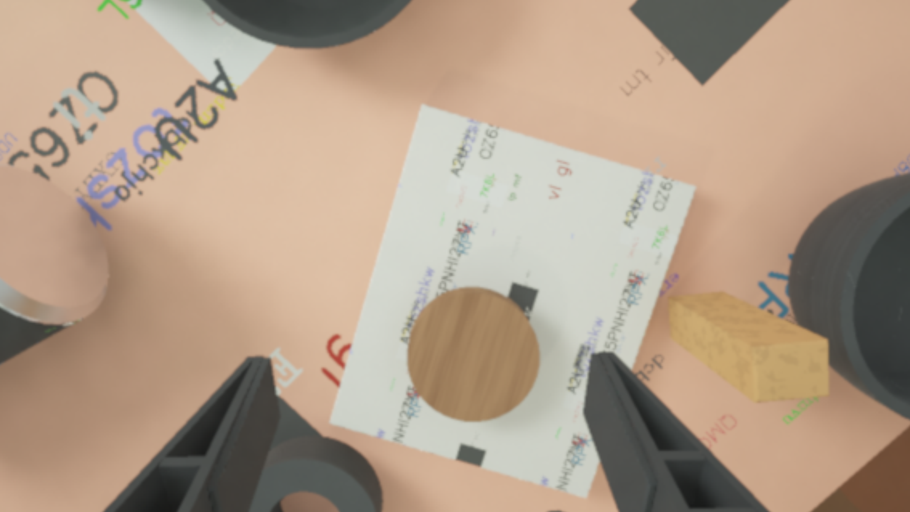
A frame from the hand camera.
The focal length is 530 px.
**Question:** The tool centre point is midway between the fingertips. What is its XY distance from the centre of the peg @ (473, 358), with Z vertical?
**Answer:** Roughly 3.0 cm.

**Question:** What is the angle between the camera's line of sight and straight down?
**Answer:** Roughly 10°.

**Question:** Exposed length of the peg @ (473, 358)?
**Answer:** Roughly 1.1 cm.

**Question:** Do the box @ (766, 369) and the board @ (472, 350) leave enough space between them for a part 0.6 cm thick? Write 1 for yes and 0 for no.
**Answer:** 1

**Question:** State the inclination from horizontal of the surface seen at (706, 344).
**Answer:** Roughly 90°.

